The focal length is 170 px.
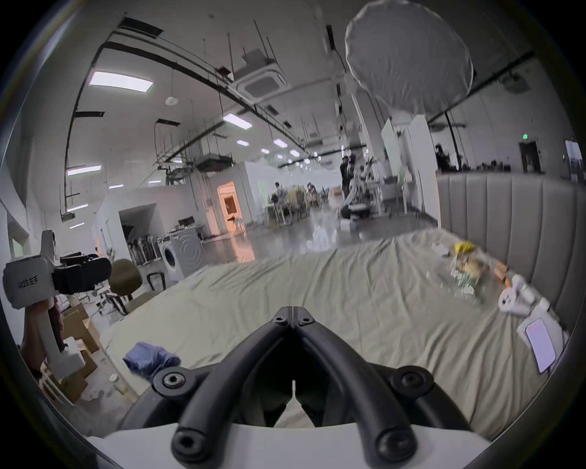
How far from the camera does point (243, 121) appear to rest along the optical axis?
414.9 centimetres

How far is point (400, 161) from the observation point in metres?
3.100

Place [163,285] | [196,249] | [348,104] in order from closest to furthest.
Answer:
1. [163,285]
2. [196,249]
3. [348,104]

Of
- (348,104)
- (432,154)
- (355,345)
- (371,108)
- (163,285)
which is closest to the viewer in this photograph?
(355,345)

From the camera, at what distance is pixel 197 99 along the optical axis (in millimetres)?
4128

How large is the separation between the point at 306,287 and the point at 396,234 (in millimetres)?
2236

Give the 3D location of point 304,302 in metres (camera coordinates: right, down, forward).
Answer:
(0.043, 0.258, 0.629)

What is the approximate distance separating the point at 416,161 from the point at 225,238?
647.4 centimetres

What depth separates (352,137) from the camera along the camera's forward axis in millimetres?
6323

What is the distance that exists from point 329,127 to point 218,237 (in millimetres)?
6933

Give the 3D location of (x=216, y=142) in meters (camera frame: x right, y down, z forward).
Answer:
(-3.471, -4.171, 6.642)

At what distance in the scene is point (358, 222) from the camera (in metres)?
3.730

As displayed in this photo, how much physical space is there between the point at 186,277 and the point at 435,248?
3096 millimetres

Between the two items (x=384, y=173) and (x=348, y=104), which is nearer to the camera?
(x=384, y=173)

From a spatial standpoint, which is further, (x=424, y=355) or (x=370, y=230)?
(x=370, y=230)

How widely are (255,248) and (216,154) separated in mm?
5291

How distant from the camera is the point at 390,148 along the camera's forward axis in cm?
347.1

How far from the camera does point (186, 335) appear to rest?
525mm

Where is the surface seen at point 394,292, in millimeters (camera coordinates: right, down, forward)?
(357, 205, 523)

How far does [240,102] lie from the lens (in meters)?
3.410

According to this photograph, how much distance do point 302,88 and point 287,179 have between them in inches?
154.77

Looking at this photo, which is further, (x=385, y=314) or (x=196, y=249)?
(x=196, y=249)

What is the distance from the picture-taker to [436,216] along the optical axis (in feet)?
7.319
